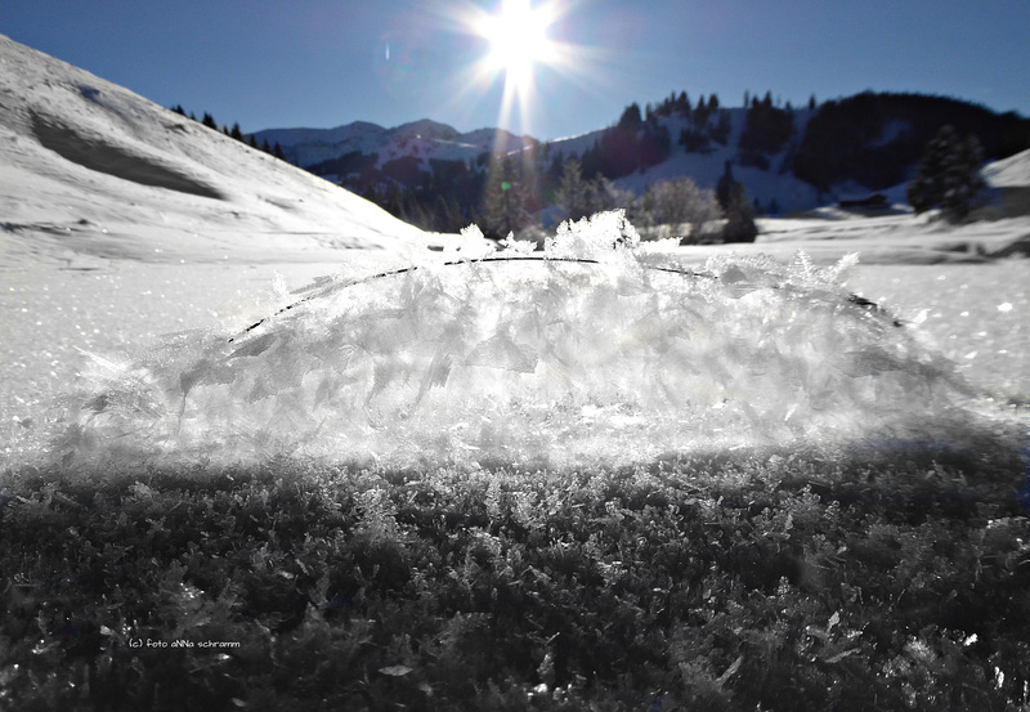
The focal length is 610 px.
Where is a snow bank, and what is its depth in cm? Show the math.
Pixel: (527, 367)
Endpoints: (70, 399), (945, 361)
Apparent span = sqrt((945 - 70)^2 + (399 - 361)^2) = 876 px
True span: about 35.0 cm
Distance = focal length * true span / apparent span = 610 * 35.0 / 876 = 24.4 cm
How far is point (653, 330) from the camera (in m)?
0.25
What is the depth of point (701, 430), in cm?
24.3
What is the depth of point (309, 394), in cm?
24.0
